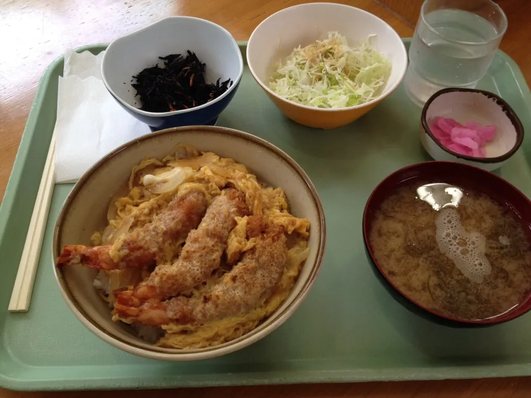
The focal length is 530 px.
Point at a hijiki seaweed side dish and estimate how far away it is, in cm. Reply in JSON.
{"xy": [176, 84], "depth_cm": 40.5}
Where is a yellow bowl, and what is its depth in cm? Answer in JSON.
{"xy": [305, 35], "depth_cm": 45.3}
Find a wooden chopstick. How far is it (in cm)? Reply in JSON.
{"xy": [34, 237], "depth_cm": 36.3}
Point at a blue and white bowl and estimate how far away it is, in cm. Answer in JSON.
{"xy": [165, 45], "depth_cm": 42.5}
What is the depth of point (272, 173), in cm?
34.9
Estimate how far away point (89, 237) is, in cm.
33.3
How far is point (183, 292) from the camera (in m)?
0.304
